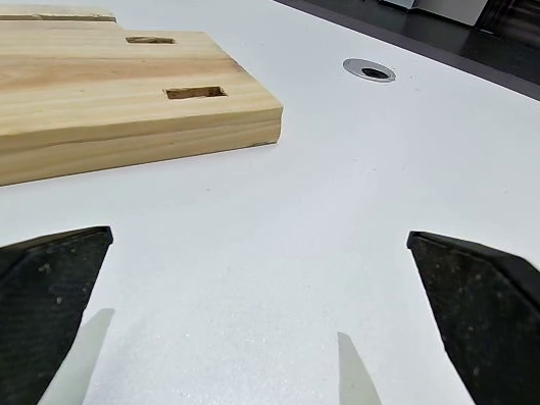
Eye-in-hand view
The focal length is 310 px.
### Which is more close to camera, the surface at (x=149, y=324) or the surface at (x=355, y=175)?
The surface at (x=149, y=324).

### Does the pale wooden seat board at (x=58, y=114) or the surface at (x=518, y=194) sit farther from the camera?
The surface at (x=518, y=194).

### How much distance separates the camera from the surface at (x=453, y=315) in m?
0.076 m.

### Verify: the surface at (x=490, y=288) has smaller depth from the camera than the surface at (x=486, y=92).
Yes.

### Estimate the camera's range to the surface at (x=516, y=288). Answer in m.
0.060 m.

